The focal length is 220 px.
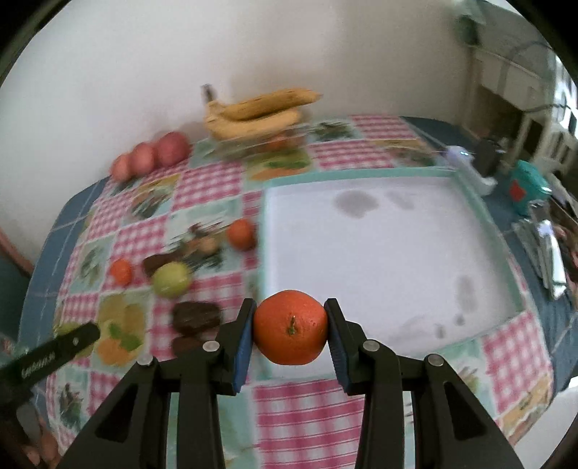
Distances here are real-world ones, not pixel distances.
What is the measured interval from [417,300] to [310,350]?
16.1cm

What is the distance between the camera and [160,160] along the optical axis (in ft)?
1.287

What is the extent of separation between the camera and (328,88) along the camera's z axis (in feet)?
1.310

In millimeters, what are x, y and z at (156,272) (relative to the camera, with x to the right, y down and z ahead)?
(-147, 28, 217)

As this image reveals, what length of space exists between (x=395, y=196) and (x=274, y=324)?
0.260 meters

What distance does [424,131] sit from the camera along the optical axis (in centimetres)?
39.6

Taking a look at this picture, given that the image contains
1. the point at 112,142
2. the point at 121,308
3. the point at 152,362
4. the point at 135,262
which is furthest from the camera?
the point at 112,142

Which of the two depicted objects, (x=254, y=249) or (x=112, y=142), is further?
(x=112, y=142)

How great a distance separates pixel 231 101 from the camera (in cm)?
40.6

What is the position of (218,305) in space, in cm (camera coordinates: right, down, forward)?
(-7.4, 6.1, 22.5)

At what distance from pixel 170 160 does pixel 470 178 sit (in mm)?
589

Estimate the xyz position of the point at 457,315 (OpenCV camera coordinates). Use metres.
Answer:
(0.182, 0.073, 0.179)

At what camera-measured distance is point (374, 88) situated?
1.296ft

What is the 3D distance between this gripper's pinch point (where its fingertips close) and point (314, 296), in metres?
0.090

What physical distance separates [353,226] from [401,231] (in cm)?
6.1

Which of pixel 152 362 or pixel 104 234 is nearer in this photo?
pixel 152 362

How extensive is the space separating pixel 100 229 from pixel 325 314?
0.464 meters

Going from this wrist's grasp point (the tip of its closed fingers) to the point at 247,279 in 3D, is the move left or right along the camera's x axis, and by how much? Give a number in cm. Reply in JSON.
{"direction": "left", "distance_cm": 4.6}

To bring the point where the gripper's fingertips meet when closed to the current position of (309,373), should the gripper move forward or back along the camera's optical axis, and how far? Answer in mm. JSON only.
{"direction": "forward", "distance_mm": 46}

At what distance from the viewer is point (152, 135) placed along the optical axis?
1.408ft

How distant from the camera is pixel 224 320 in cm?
21.5

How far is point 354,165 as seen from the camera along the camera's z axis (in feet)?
1.042

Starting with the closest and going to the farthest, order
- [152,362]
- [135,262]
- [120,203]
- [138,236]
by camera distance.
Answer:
[152,362] → [135,262] → [138,236] → [120,203]

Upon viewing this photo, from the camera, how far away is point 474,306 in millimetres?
179

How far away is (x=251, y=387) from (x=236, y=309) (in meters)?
0.082

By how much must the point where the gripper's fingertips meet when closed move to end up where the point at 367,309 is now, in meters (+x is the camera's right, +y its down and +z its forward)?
(0.076, 0.023, 0.072)

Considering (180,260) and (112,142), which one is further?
(112,142)
